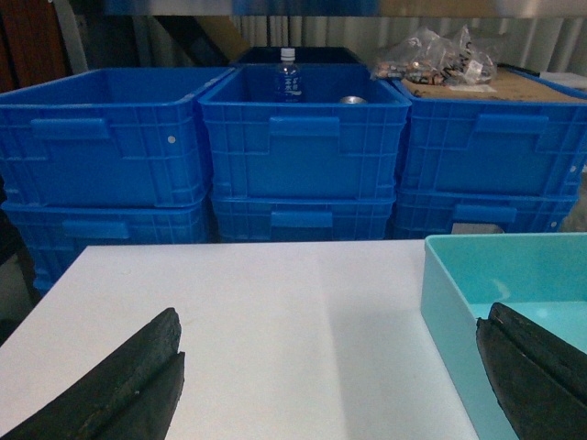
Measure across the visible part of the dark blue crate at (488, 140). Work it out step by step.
Physical size ≈ 15.6 cm
Edge pixels: (486, 193), (491, 101)
Apparent size = √((491 - 486)² + (193 - 101)²) = 92 px
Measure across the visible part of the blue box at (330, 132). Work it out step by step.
Physical size ≈ 28.8 cm
Edge pixels: (209, 132), (399, 132)
Apparent size = 399 - 209 = 190 px
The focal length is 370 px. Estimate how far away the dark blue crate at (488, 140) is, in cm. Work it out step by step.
Depth = focal length × physical size / apparent size = 370 × 15.6 / 92 = 62.7 cm
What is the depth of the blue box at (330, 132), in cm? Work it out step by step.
Depth = focal length × physical size / apparent size = 370 × 28.8 / 190 = 56.1 cm
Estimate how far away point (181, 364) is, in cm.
10.8
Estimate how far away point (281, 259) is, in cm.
55.6
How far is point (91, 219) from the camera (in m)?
0.59
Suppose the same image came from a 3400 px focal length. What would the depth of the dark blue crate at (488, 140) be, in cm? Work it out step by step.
Depth = focal length × physical size / apparent size = 3400 × 15.6 / 92 = 576.5 cm
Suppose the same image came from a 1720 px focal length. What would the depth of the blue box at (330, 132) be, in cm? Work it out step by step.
Depth = focal length × physical size / apparent size = 1720 × 28.8 / 190 = 260.7 cm
